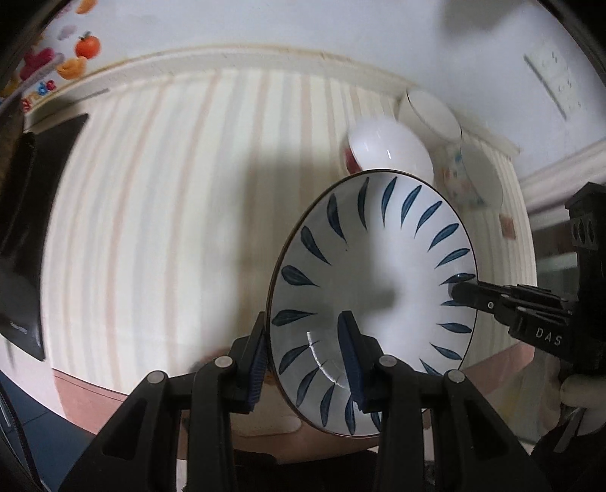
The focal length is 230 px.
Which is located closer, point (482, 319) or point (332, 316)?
point (332, 316)

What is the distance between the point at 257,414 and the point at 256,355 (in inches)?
6.35

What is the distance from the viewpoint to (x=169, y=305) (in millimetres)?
196

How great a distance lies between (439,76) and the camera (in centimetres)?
25.9

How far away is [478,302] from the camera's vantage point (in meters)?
0.128

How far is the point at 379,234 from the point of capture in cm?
14.3

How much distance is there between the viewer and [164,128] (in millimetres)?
235

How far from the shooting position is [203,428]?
0.044m

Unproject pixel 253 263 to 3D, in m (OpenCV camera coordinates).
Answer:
(-0.048, 0.008, 0.224)

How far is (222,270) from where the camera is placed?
8.46 inches

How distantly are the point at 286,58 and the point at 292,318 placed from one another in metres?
0.370

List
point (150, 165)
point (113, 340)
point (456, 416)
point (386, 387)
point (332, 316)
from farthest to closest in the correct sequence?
point (150, 165), point (113, 340), point (332, 316), point (386, 387), point (456, 416)

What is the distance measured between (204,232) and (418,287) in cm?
19.8

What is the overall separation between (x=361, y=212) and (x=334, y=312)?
6.2 cm

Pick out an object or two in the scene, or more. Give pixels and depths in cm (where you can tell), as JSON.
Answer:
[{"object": "striped table", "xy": [170, 226], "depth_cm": 21.3}, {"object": "black tray", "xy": [30, 211]}, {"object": "speckled bowl", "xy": [473, 177], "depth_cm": 24.1}]

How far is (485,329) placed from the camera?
0.265m

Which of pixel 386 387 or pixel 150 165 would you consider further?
pixel 150 165

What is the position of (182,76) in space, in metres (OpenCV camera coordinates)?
(-0.198, -0.292, 0.258)
